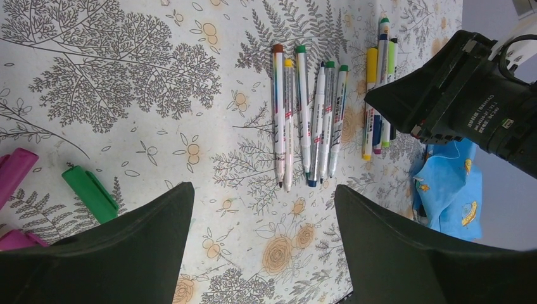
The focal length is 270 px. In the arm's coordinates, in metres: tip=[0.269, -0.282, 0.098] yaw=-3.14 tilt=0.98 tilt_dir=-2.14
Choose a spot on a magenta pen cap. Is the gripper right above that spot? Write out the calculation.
Magenta pen cap: at (17, 163)
Spot straight below the gripper: (195, 169)
Error right in the picture ≈ -0.106 m
Error up in the picture ≈ 0.014 m
Picture right, in the arm's axes = (cos(yaw), sin(yaw)) = (cos(-3.14), sin(-3.14)) = (-1.000, -0.002)
Picture up, in the arm's axes = (-sin(yaw), cos(yaw)) = (0.002, -1.000)
Move = error right × picture right + error up × picture up = -0.106 × (-1.000, -0.002) + 0.014 × (0.002, -1.000) = (0.106, -0.014) m
Target = tip + move = (0.269, -0.282) + (0.106, -0.014) = (0.375, -0.296) m
Distance to move = √(0.106² + (-0.014)²) = 0.107 m
Lined up (within 0.02 m)? 0.107 ≥ 0.02, so no
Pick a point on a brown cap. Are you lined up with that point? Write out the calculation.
Brown cap: at (277, 47)
Spot straight below the gripper: (195, 169)
Error right in the picture ≈ 0.076 m
Error up in the picture ≈ 0.107 m
Picture right, in the arm's axes = (cos(yaw), sin(yaw)) = (cos(-3.14), sin(-3.14)) = (-1.000, -0.002)
Picture up, in the arm's axes = (-sin(yaw), cos(yaw)) = (0.002, -1.000)
Move = error right × picture right + error up × picture up = 0.076 × (-1.000, -0.002) + 0.107 × (0.002, -1.000) = (-0.076, -0.107) m
Target = tip + move = (0.269, -0.282) + (-0.076, -0.107) = (0.193, -0.389) m
Distance to move = √((-0.076)² + (-0.107)²) = 0.131 m
Lined up (within 0.02 m)? 0.131 ≥ 0.02, so no
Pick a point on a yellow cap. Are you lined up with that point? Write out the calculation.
Yellow cap: at (372, 50)
Spot straight below the gripper: (195, 169)
Error right in the picture ≈ 0.228 m
Error up in the picture ≈ 0.130 m
Picture right, in the arm's axes = (cos(yaw), sin(yaw)) = (cos(-3.14), sin(-3.14)) = (-1.000, -0.002)
Picture up, in the arm's axes = (-sin(yaw), cos(yaw)) = (0.002, -1.000)
Move = error right × picture right + error up × picture up = 0.228 × (-1.000, -0.002) + 0.130 × (0.002, -1.000) = (-0.228, -0.130) m
Target = tip + move = (0.269, -0.282) + (-0.228, -0.130) = (0.041, -0.412) m
Distance to move = √((-0.228)² + (-0.130)²) = 0.262 m
Lined up (within 0.02 m)? 0.262 ≥ 0.02, so no
